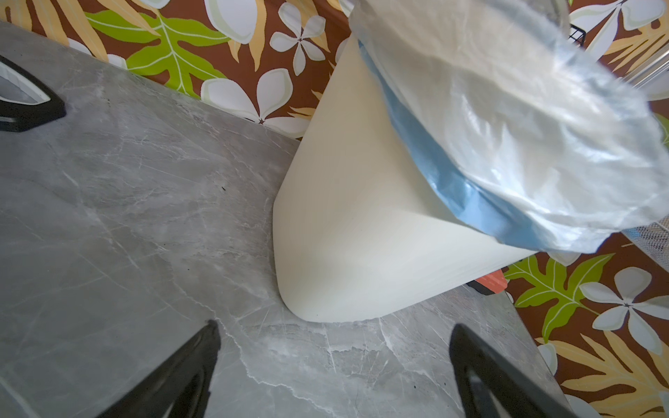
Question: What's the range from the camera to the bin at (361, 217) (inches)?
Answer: 6 inches

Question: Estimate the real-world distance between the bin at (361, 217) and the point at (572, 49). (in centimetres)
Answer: 12 centimetres

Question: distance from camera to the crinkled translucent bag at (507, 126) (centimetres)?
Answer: 9 centimetres

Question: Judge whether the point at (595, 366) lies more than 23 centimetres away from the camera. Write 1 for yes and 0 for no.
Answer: 1

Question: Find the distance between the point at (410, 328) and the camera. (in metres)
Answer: 0.37 metres

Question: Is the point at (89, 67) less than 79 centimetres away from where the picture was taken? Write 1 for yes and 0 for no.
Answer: 1

